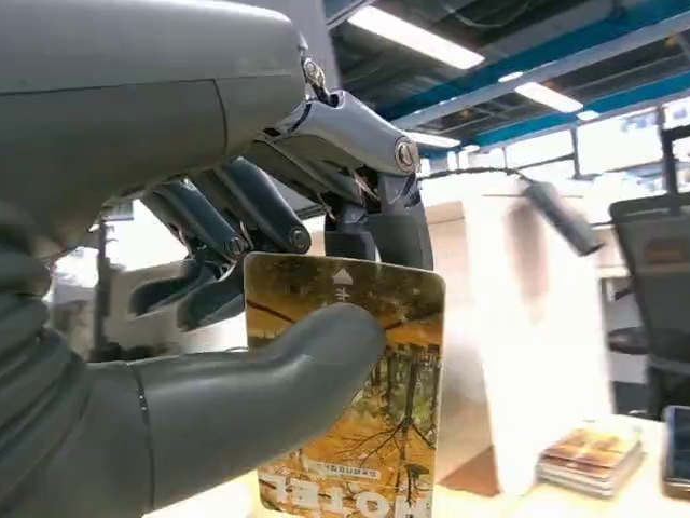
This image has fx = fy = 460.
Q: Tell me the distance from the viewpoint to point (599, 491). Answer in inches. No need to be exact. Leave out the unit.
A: 12
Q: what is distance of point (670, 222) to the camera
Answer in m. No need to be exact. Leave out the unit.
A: 0.92
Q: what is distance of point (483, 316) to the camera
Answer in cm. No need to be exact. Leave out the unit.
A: 32
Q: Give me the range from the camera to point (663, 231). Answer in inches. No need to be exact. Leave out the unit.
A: 36
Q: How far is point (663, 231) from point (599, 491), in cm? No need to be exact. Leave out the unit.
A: 82
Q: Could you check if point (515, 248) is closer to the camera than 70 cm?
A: Yes.
